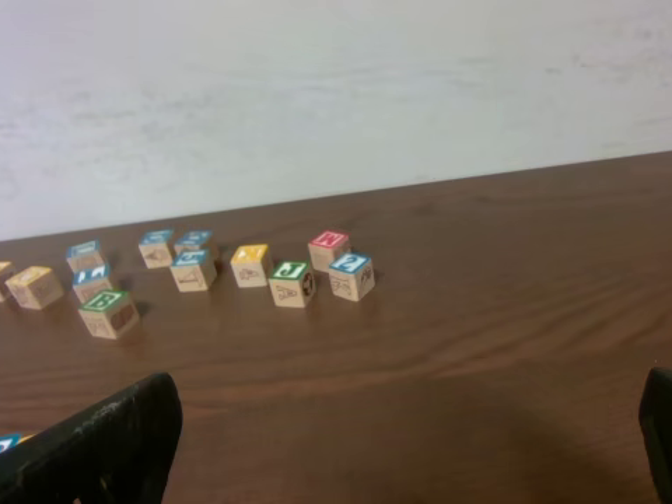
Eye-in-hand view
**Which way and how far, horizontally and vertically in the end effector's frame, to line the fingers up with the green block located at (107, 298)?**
To line the gripper up with the green block located at (107, 298) in its own frame, it should move 262 millimeters left and 133 millimeters down.

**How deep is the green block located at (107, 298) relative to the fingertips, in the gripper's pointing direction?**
The gripper's remaining advance to be level with the green block located at (107, 298) is 269 millimeters.

